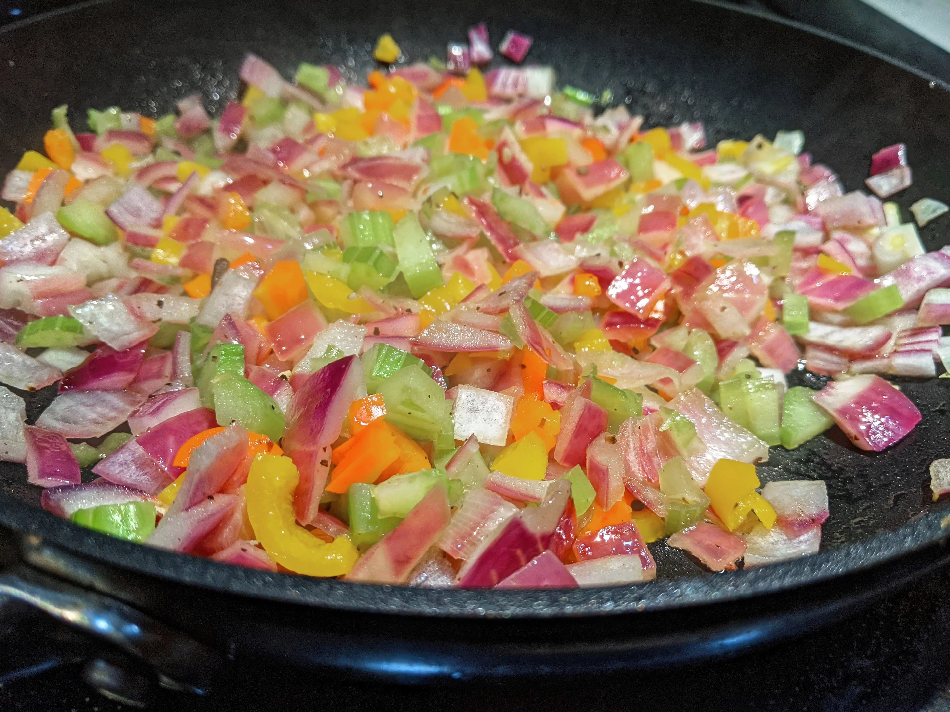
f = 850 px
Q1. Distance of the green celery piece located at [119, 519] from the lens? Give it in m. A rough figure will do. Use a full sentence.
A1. The green celery piece located at [119, 519] appears at a camera distance of 0.16 m.

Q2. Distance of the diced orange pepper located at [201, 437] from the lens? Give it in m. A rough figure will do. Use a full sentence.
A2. The diced orange pepper located at [201, 437] appears at a camera distance of 0.17 m.

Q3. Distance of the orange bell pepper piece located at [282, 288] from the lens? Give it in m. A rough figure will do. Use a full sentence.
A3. The orange bell pepper piece located at [282, 288] appears at a camera distance of 0.20 m.

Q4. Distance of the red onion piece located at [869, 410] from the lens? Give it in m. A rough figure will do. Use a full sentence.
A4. The red onion piece located at [869, 410] appears at a camera distance of 0.20 m.

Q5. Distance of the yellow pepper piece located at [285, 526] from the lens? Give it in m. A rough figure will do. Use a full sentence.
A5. The yellow pepper piece located at [285, 526] appears at a camera distance of 0.16 m.

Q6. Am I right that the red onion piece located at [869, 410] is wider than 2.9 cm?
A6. no

